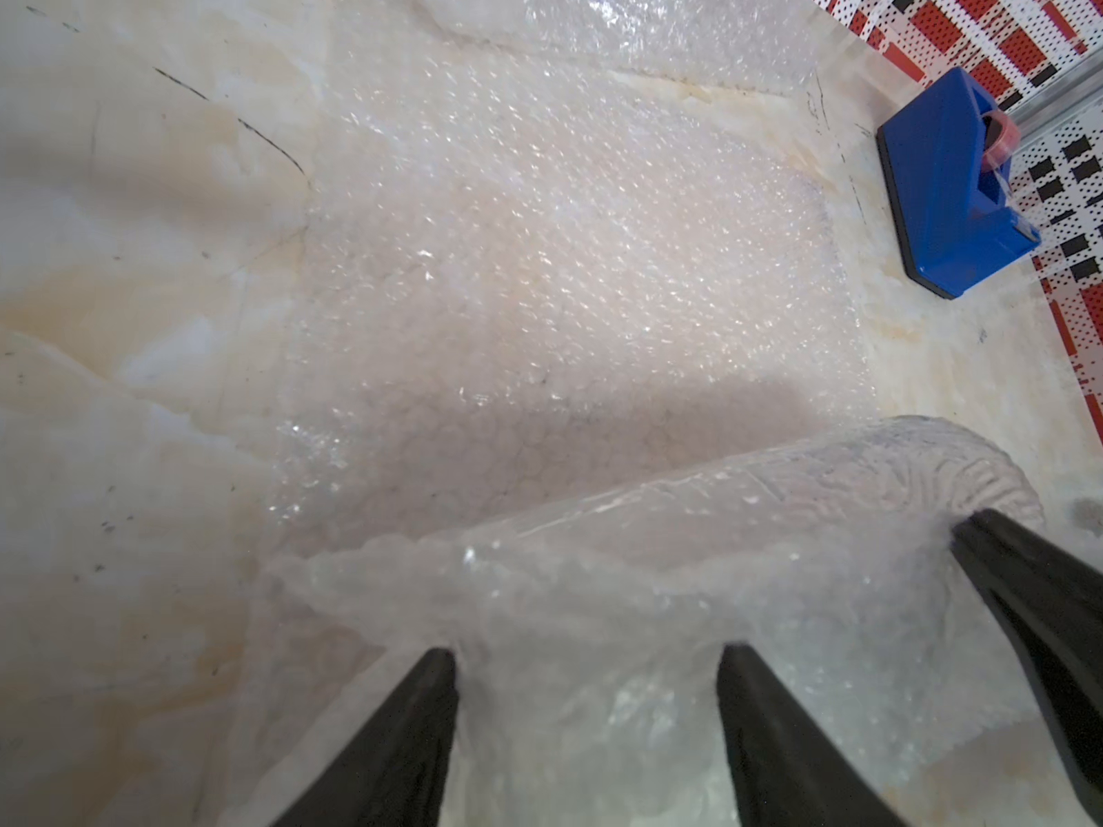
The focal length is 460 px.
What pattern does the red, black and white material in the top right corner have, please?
A checked, plaid-like pattern
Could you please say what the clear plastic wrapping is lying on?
It is lying on a cream, marble-look surface.
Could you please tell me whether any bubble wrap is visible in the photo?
Yes, there is bubble wrap in the photo.
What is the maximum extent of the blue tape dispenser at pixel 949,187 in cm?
15.8
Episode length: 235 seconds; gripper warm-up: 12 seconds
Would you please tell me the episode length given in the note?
The episode length is 235 seconds.
